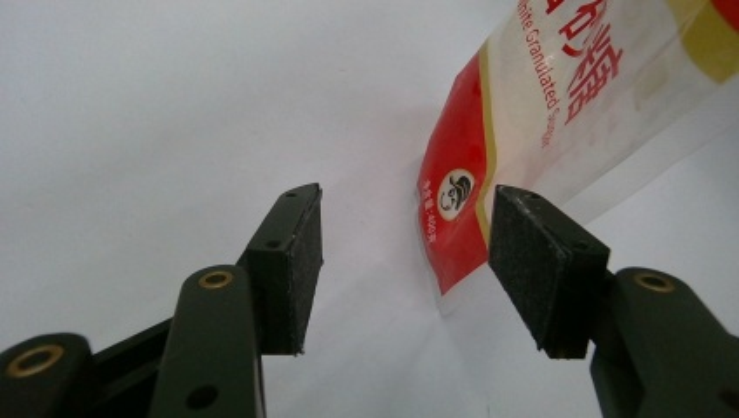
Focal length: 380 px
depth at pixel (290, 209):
4 inches
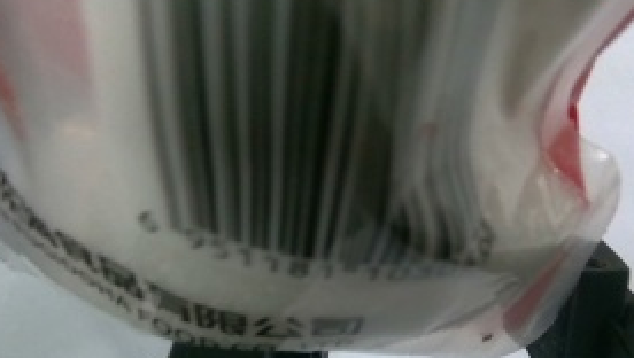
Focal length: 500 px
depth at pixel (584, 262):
3 inches
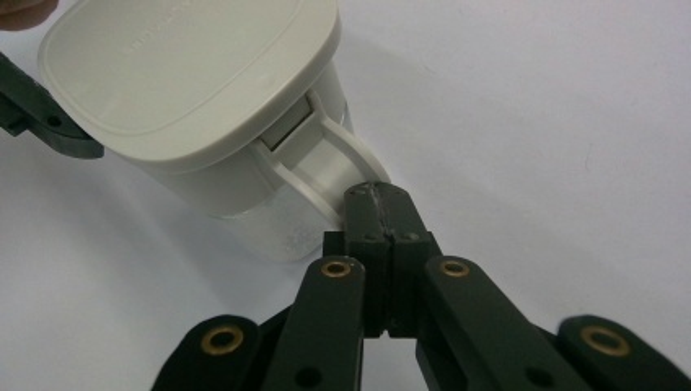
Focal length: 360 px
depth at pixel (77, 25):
4 inches
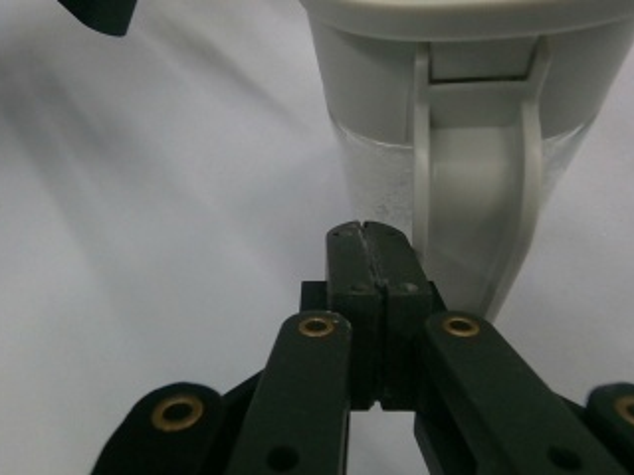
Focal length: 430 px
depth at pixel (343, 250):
4 inches
